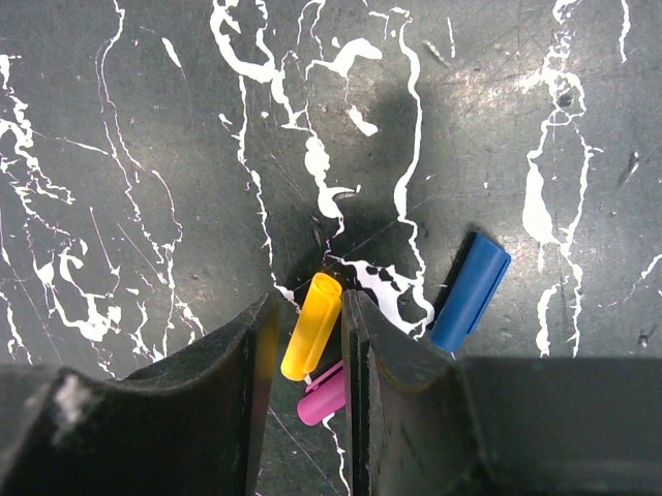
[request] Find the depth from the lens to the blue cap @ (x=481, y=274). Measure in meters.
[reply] 0.132 meters.
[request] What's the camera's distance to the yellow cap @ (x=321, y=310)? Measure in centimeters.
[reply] Maybe 14.4 centimeters.
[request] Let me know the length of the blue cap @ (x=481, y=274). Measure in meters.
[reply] It's 0.040 meters long.
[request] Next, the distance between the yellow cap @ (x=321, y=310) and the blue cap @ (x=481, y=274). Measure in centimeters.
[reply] Looks like 5.5 centimeters.
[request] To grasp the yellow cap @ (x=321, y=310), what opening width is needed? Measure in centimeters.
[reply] Approximately 1.2 centimeters.
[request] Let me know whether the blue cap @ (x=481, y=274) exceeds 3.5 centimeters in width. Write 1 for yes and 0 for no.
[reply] 0
